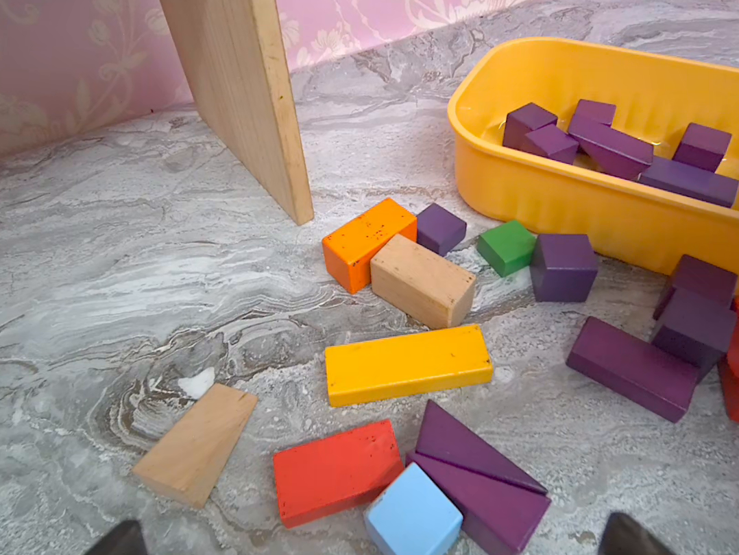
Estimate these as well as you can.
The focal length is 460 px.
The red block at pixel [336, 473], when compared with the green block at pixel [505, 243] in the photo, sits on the left.
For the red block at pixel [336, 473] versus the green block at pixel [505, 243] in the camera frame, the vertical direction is down.
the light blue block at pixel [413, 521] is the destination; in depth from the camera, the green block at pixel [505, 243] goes closer
